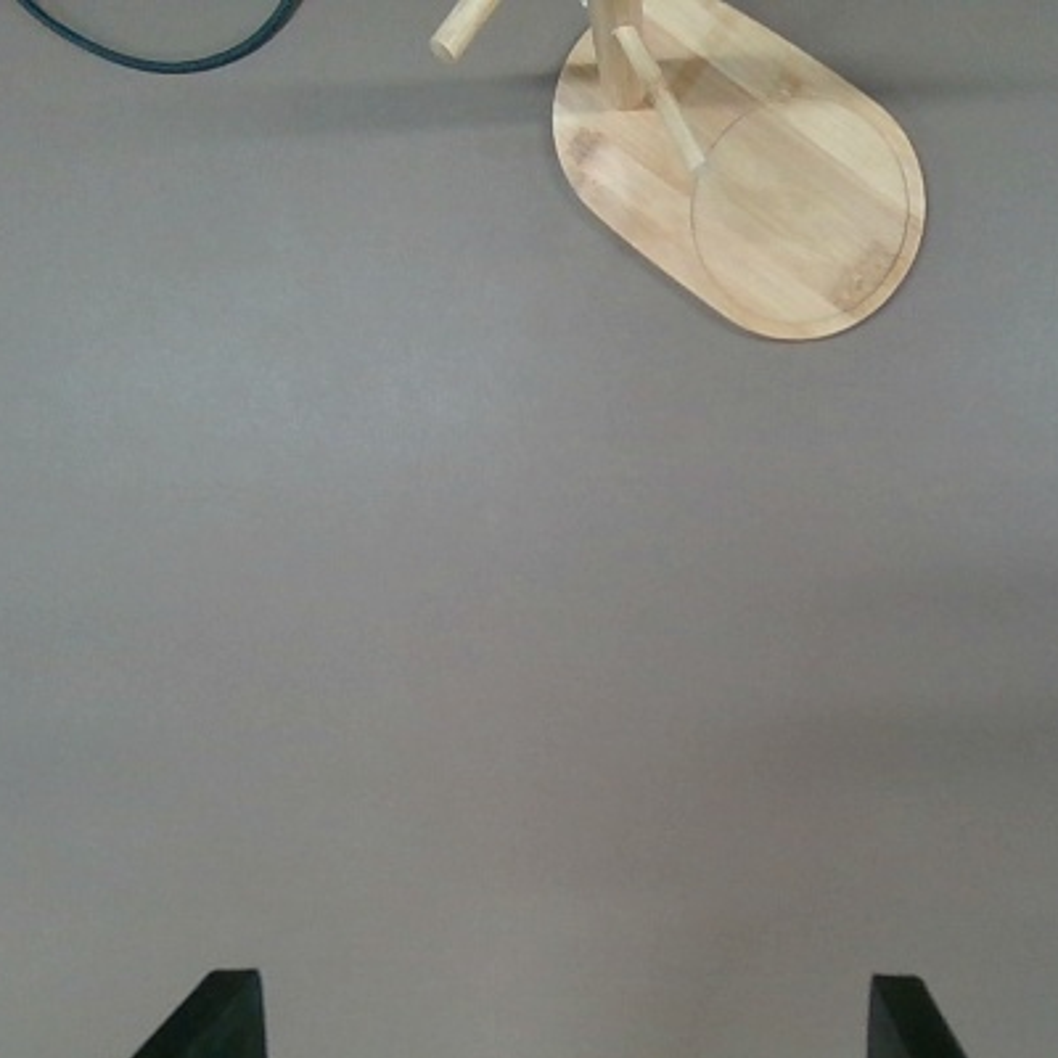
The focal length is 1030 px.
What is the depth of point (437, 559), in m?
0.615
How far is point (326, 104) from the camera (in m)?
0.572
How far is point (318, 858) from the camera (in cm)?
65.2
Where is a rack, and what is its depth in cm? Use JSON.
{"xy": [741, 186], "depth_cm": 56.5}
